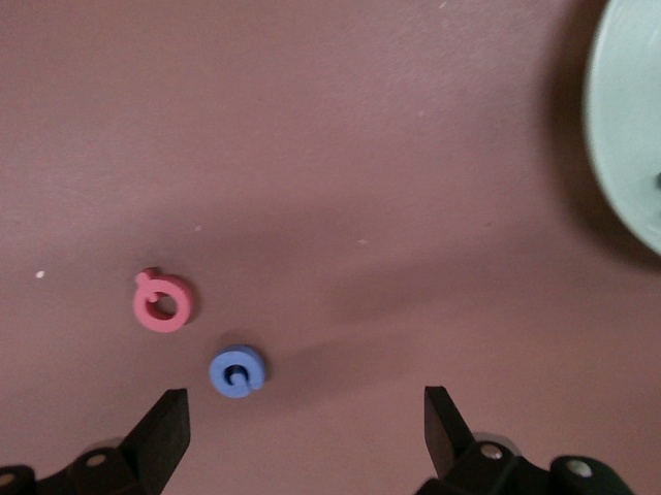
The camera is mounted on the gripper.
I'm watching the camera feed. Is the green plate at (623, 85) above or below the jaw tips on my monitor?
Above.

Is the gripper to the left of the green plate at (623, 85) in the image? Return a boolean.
True

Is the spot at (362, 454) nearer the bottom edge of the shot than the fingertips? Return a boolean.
True.

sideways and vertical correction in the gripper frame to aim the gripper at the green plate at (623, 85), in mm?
156 millimetres right, 137 millimetres up.

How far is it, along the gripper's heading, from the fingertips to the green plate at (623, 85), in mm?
Approx. 49 millimetres.

